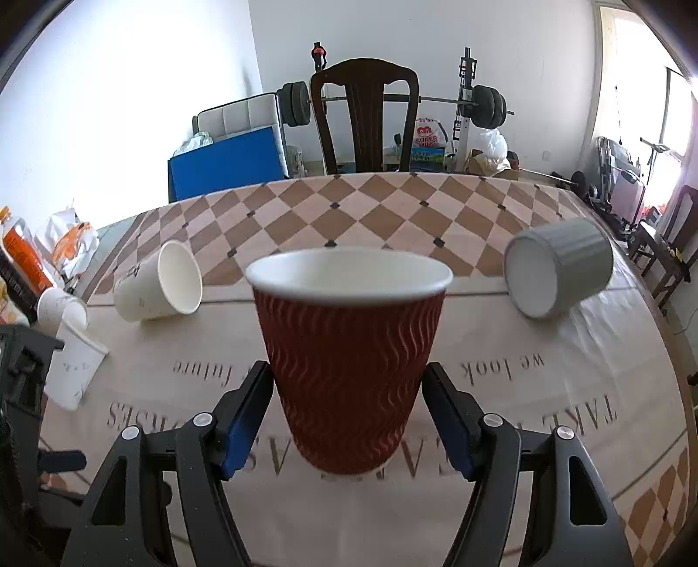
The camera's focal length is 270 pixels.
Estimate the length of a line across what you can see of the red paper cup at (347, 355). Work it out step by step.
Real size ≈ 6.1 cm
Opposite edges: (275, 376), (435, 331)
Size in the image = sqrt((435 - 275)^2 + (376 - 331)^2) = 166 px
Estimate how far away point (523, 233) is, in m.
0.185
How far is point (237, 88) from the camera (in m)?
1.222
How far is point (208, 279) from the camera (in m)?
0.274
